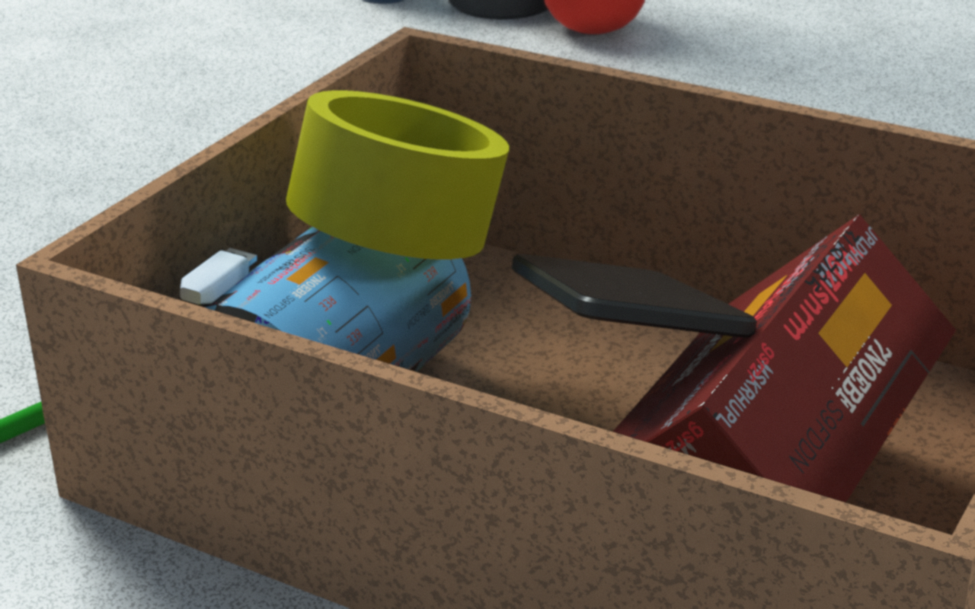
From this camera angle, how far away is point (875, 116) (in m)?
1.09

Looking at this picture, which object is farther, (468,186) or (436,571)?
(468,186)

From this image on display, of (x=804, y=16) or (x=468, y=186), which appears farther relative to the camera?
(x=804, y=16)

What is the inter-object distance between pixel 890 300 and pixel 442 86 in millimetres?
302

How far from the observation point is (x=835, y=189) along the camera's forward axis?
82.3 cm

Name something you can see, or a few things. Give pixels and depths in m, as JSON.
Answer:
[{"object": "phone", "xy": [631, 296], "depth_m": 0.670}]

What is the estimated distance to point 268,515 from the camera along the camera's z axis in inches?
27.23

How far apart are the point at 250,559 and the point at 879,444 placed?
0.863 feet

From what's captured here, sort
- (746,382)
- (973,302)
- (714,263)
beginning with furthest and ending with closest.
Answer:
(714,263)
(973,302)
(746,382)

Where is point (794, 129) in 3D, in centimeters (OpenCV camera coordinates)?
(14.9, -8.5, 81.9)

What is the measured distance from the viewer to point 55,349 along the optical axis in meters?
0.71

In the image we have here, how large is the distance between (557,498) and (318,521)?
0.12m

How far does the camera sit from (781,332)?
0.66 m

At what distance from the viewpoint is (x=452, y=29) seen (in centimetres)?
124.2

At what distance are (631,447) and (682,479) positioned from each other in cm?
2.2

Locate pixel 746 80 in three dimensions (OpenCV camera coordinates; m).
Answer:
(0.176, -0.153, 1.150)

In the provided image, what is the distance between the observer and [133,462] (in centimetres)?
72.2

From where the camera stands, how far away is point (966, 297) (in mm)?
813
